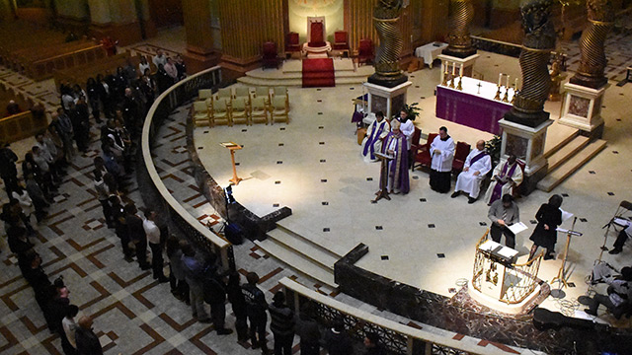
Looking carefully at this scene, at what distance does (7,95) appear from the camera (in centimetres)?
1504

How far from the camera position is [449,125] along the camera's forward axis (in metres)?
12.6

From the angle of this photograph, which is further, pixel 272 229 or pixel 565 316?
pixel 272 229

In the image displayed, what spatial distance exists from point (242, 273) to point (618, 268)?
5147 mm

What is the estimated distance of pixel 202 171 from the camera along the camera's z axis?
1100cm

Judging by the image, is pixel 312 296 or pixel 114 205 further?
pixel 114 205

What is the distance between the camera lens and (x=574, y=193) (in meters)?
10.2

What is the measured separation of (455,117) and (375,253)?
16.3 feet

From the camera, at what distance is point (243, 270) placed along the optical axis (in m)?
9.04

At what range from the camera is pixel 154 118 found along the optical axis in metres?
13.6

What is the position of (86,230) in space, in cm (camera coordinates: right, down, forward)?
(-386, 89, 1046)

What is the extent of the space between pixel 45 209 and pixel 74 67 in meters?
7.72

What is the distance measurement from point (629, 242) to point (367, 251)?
3.68 m

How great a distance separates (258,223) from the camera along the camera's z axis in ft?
31.2

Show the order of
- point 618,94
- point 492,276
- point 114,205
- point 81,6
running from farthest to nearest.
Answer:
point 81,6, point 618,94, point 114,205, point 492,276

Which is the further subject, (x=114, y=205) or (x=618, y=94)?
(x=618, y=94)

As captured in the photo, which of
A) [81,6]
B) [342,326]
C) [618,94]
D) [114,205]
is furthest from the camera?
[81,6]

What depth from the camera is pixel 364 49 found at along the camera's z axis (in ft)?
52.6

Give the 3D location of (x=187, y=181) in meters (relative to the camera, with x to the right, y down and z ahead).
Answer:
(-2.41, 0.08, 11.62)

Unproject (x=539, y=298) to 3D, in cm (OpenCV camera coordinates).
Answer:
(279, 151, 775)

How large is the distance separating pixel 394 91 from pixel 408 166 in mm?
1983

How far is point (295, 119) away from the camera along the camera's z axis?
13.6 metres

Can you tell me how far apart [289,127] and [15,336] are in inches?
272
